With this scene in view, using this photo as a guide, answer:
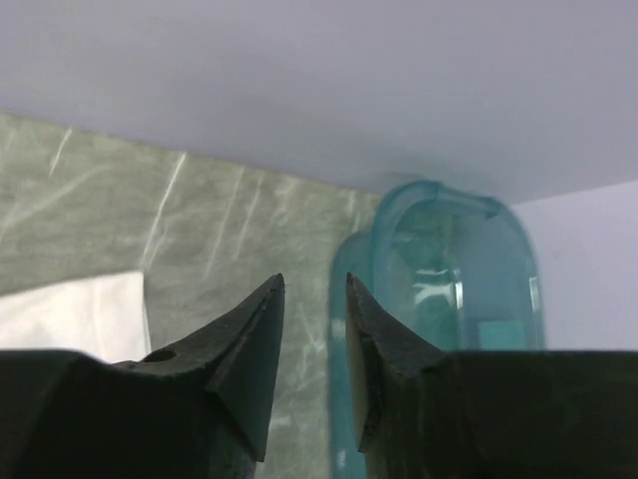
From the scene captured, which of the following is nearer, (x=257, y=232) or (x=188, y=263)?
(x=188, y=263)

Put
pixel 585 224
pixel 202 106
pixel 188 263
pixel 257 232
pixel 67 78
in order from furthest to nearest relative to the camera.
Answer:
pixel 585 224
pixel 257 232
pixel 188 263
pixel 202 106
pixel 67 78

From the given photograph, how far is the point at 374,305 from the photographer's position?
0.11 metres

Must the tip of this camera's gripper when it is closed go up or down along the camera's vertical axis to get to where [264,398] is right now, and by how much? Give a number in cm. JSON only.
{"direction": "down", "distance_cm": 2.4}

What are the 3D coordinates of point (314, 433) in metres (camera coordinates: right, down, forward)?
(-0.010, 0.158, 0.314)

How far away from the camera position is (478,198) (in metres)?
0.37

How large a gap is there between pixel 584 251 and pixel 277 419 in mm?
338

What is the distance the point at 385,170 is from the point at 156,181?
7.19 inches

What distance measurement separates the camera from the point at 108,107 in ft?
0.73

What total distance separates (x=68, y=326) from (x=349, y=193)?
247 mm

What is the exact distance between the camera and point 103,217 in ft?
0.78

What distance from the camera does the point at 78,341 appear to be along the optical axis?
0.728 feet

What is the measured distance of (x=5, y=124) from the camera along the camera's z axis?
214 mm

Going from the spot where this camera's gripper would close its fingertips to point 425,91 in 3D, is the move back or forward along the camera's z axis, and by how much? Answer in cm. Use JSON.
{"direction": "forward", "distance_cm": 6.6}

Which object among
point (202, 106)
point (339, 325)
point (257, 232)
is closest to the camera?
point (202, 106)

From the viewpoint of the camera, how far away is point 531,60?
18.9 cm

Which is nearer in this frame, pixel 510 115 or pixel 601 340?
pixel 510 115

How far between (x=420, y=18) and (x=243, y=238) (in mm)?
193

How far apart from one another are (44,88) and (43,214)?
0.07 meters

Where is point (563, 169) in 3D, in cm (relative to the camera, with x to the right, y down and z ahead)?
(20.9, -6.0, 34.2)

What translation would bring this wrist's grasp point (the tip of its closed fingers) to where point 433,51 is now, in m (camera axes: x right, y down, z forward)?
(0.055, -0.105, 0.033)

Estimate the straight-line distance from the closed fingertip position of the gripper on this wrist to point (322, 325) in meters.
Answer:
0.19

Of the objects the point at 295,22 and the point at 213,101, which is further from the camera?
the point at 213,101

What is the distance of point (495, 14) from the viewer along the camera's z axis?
0.16 metres

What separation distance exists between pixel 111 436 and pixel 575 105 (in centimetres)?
27.7

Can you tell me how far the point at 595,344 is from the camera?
0.38 metres

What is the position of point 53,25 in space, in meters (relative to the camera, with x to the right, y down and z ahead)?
(-0.113, -0.087, 0.160)
